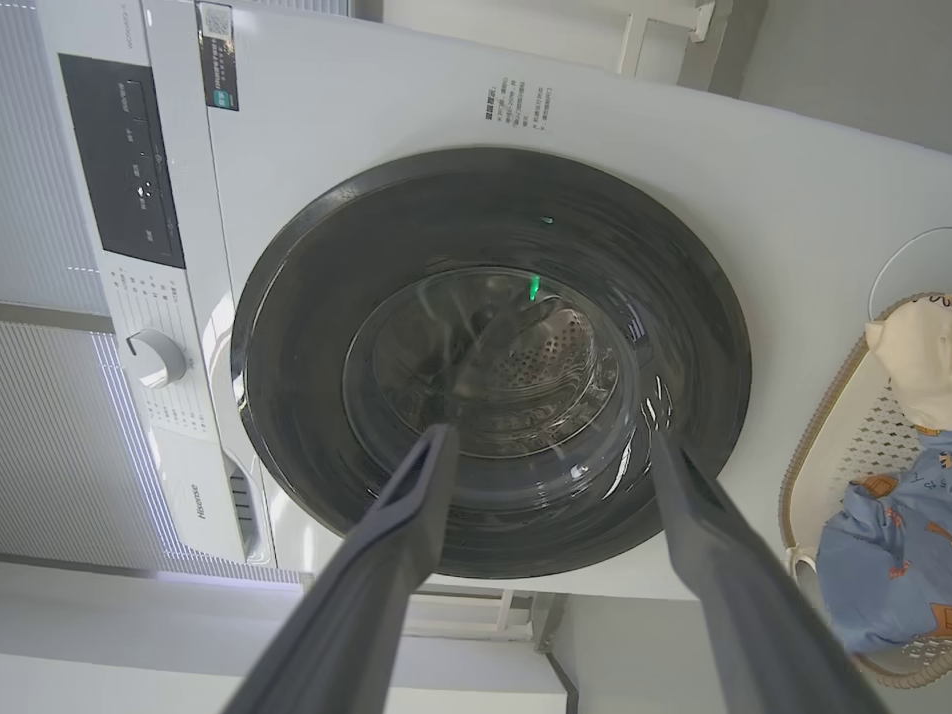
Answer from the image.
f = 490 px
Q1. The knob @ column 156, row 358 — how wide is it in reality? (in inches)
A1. Around 2.0 inches, I'd say.

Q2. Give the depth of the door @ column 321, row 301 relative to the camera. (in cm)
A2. Looks like 39.0 centimetres.

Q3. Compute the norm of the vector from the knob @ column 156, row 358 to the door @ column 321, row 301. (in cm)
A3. Around 18.5 centimetres.

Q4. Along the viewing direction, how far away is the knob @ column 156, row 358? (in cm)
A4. 43.6 centimetres, roughly.

